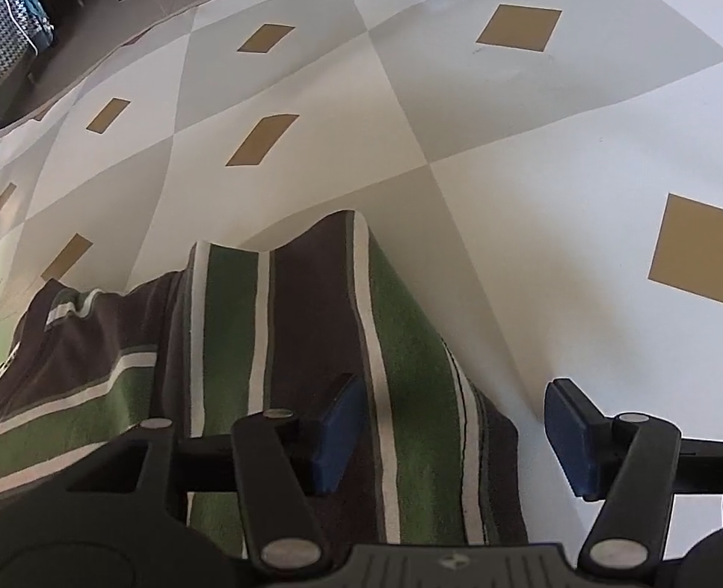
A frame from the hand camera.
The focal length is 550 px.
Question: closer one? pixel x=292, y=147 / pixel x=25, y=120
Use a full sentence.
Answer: From the camera's viewpoint, the closer of pixel x=292, y=147 and pixel x=25, y=120 is pixel x=292, y=147.

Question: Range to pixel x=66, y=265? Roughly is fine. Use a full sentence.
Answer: Along the camera's viewing axis, pixel x=66, y=265 is 14 inches out.

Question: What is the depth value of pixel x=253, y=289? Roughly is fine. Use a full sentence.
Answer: Relative to the camera, pixel x=253, y=289 sits at a depth of 8 inches.

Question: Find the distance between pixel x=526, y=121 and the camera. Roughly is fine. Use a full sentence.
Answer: The camera sees pixel x=526, y=121 at a depth of 9 inches.

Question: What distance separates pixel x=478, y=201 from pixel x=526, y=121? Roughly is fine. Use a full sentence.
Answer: The straight-line distance between pixel x=478, y=201 and pixel x=526, y=121 is 2 inches.

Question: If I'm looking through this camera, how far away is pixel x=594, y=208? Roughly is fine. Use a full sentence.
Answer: The camera is separated from pixel x=594, y=208 by 8 inches.

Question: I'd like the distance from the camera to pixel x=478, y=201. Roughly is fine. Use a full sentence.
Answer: From the viewpoint of this photo, pixel x=478, y=201 is 9 inches away.

